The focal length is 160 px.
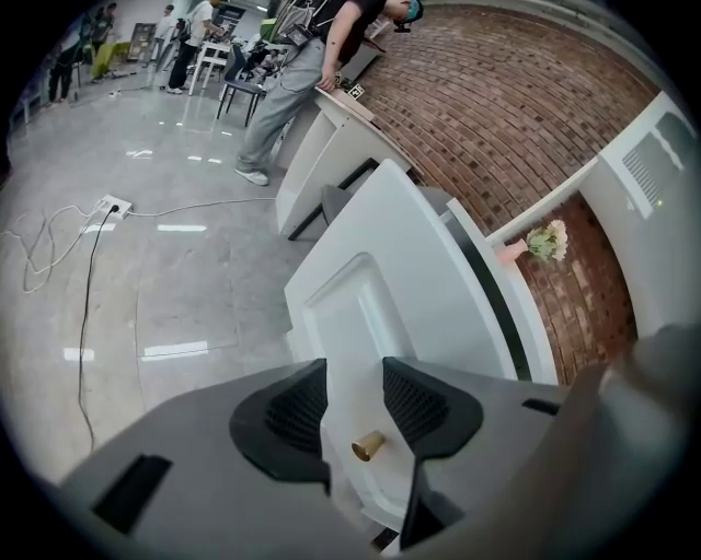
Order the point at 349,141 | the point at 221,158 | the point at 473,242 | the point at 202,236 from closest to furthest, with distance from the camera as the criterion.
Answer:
1. the point at 473,242
2. the point at 349,141
3. the point at 202,236
4. the point at 221,158

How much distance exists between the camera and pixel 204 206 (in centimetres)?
68.6

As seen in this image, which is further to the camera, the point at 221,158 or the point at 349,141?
the point at 221,158

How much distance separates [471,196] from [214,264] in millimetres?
1265

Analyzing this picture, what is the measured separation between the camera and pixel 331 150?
0.573 m

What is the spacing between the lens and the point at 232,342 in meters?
0.536

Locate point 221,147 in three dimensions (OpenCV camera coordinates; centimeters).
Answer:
(-107.3, -109.2, 93.3)

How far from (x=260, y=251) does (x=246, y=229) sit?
159 millimetres

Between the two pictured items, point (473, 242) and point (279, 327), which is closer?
point (473, 242)

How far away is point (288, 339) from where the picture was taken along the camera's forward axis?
673 millimetres

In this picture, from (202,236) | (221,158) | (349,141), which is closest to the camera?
(349,141)

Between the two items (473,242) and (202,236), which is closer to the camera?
(473,242)

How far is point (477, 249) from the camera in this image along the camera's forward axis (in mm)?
182

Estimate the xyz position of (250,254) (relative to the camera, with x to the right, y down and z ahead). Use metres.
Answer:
(-0.509, -0.124, 0.749)

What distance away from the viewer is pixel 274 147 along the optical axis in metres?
1.187

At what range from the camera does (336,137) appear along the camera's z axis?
527 mm

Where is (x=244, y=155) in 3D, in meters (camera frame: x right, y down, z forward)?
(-0.705, -0.813, 0.827)

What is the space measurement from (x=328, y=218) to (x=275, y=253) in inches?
16.91

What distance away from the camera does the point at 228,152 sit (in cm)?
95.1

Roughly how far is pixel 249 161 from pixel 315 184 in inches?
24.92

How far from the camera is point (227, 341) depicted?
0.525 metres

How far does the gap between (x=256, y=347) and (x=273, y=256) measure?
0.465m

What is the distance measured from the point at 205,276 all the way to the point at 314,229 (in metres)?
0.632
